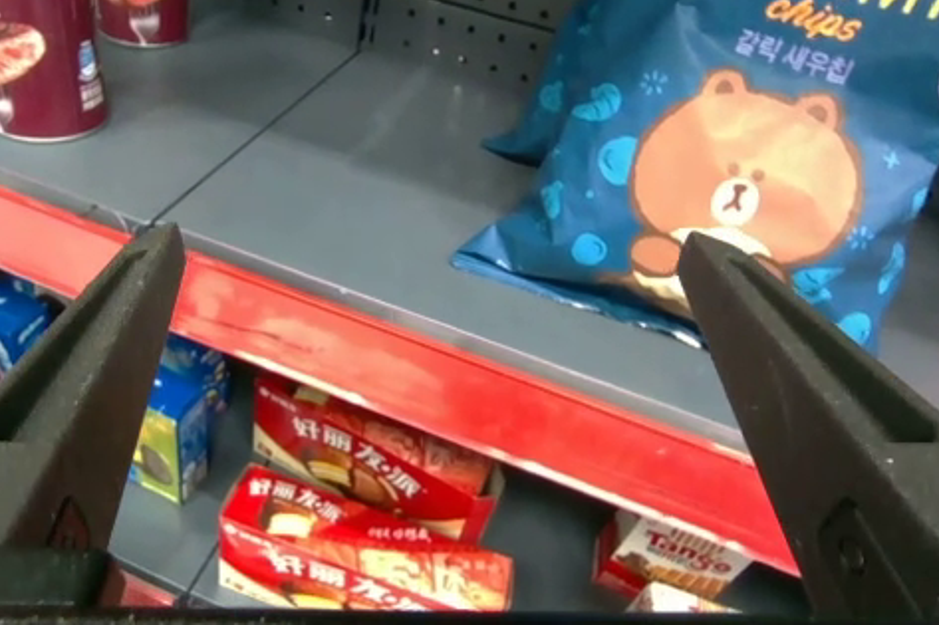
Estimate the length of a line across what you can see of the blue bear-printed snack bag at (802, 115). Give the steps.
Physical span ≈ 14.9 cm
Endpoints: (593, 25), (934, 172)
Span in the image = √((934 - 593)² + (172 - 25)²) = 371 px
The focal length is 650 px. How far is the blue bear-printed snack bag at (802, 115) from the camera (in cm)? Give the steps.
Distance = focal length · physical span / span in the image = 650 · 14.9 / 371 = 26.1 cm
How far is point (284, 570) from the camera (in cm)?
52.7
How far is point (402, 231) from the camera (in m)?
0.34
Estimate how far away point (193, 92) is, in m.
0.43
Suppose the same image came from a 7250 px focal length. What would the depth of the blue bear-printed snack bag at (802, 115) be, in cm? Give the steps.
Distance = focal length · physical span / span in the image = 7250 · 14.9 / 371 = 291.2 cm
